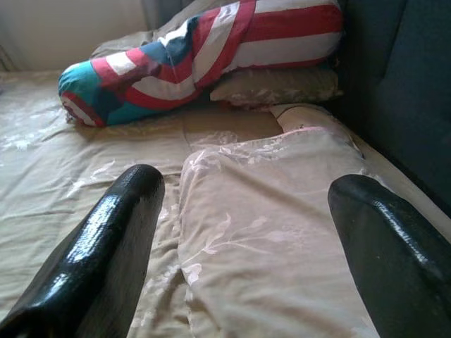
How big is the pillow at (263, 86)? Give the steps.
Real size ≈ 39.0 cm
Edges: (213, 89), (338, 84)
Size in pixels = √((338 - 213)² + (89 - 84)²) = 125 px
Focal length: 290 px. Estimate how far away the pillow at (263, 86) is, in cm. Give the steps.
Depth = focal length × real size / size in pixels = 290 × 39.0 / 125 = 90.5 cm
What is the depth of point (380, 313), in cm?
7.6
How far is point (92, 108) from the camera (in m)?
0.815
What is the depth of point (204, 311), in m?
0.348
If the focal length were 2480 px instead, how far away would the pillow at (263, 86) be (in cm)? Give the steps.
Depth = focal length × real size / size in pixels = 2480 × 39.0 / 125 = 773.8 cm
